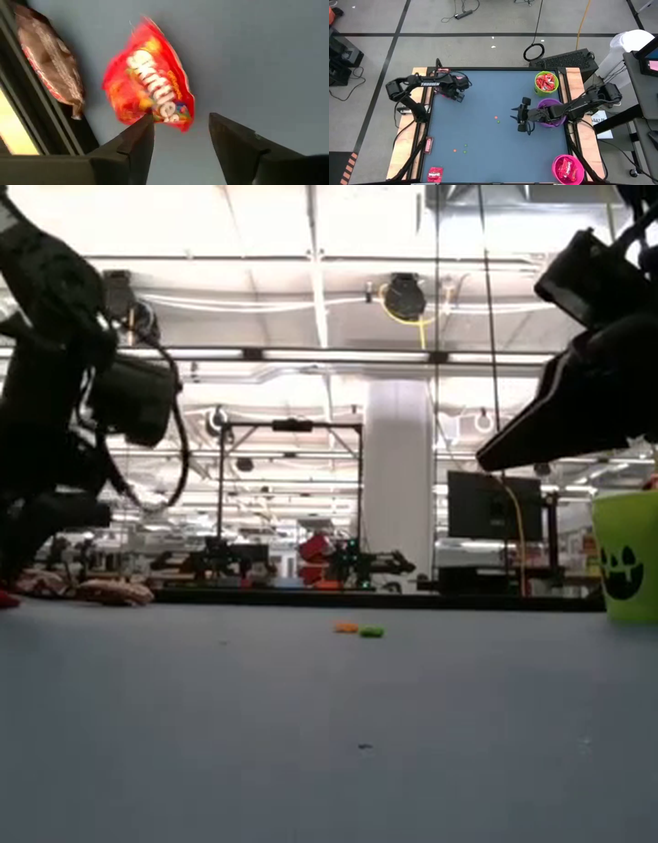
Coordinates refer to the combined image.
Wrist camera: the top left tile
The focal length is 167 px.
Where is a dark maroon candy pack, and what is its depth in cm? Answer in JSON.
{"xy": [49, 56], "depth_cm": 12.7}
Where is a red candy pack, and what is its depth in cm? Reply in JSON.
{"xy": [151, 95], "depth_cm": 10.8}
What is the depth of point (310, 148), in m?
0.104
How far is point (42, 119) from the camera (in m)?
0.169
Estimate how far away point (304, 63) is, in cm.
9.2
